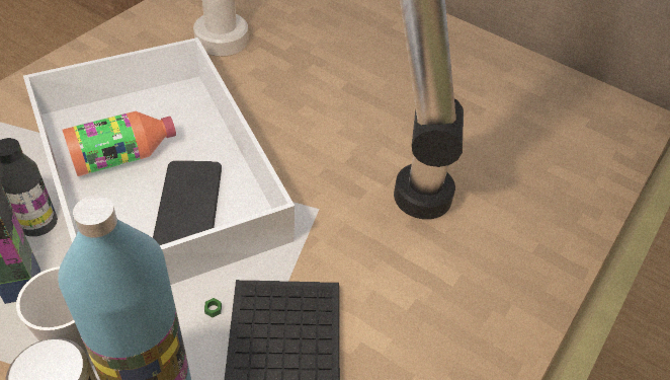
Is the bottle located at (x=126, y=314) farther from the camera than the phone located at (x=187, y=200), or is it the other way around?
the phone
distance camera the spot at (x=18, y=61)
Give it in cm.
215.6 cm
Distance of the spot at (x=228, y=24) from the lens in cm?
113.9 cm
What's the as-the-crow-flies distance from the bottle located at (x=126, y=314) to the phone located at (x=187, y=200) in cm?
37.4 cm
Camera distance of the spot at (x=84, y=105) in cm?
105.6 cm
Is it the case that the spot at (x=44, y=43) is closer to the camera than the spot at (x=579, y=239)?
no
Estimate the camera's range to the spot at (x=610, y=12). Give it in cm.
109.6 cm
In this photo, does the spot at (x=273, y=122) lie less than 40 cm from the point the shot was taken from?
no
